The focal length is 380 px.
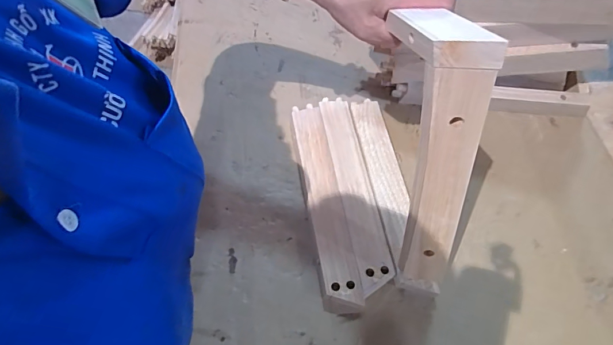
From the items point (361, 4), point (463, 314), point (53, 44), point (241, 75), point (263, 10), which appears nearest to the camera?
point (53, 44)

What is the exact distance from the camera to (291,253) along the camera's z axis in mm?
480

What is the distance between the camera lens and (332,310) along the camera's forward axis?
17.51 inches

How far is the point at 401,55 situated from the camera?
54.5cm

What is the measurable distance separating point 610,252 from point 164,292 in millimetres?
536

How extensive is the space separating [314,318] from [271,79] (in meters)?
0.380

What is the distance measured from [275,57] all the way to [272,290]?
39.2 centimetres

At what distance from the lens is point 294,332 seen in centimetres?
43.1

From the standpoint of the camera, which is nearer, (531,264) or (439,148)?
(439,148)

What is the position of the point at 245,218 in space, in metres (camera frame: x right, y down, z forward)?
(-0.080, 0.060, 0.502)

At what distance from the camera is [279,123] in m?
0.585

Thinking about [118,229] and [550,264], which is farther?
[550,264]

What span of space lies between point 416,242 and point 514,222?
0.194 m

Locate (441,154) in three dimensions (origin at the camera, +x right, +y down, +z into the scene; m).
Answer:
(0.117, -0.016, 0.332)

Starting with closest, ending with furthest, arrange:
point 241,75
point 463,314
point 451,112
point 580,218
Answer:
point 451,112 < point 463,314 < point 580,218 < point 241,75

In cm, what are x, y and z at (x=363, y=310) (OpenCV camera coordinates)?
(6.6, 16.0, 44.5)

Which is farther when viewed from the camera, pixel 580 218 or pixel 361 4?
pixel 580 218

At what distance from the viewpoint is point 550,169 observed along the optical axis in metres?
0.551

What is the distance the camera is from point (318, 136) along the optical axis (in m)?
0.548

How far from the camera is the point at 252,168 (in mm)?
544

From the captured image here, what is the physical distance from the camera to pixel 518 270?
0.481 m

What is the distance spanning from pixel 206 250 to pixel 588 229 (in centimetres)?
49.5

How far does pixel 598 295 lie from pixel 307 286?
0.353 meters
